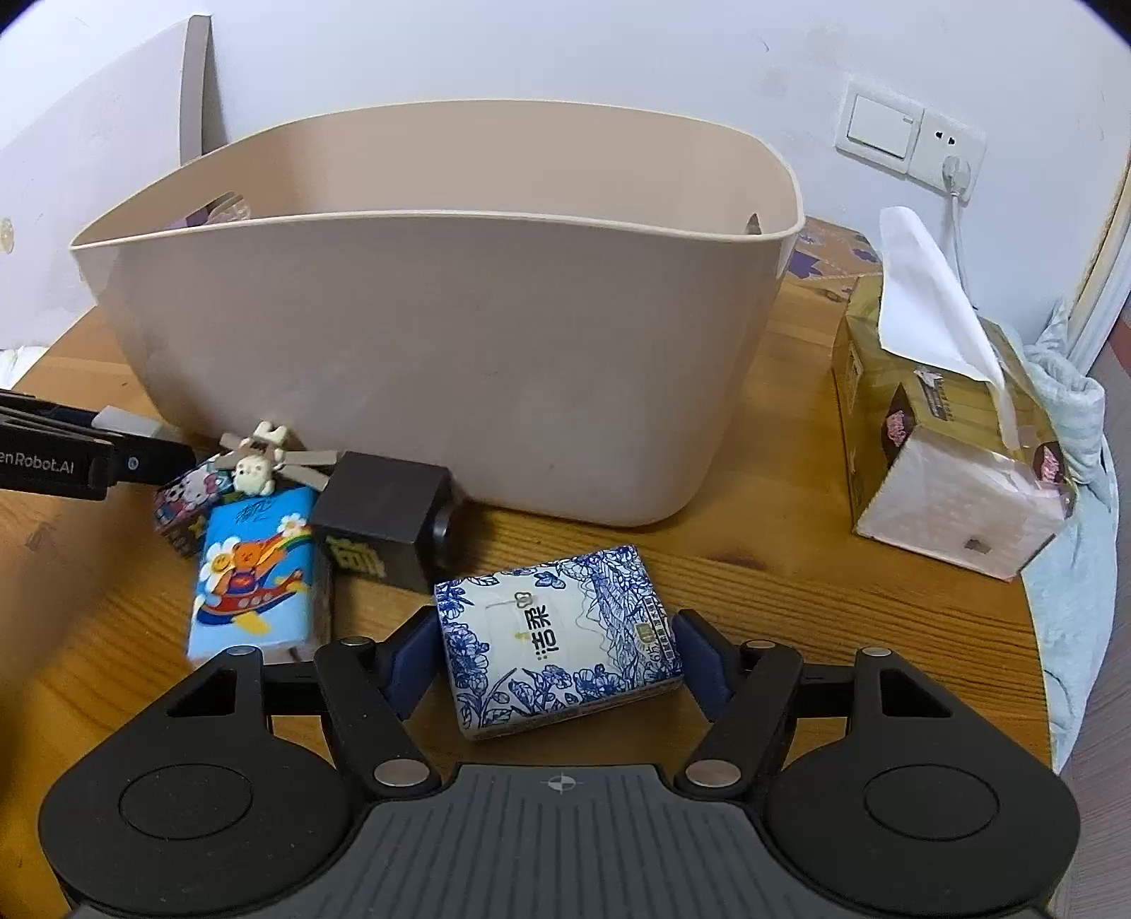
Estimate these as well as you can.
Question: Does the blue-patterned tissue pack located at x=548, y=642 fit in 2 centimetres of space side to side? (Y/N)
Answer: N

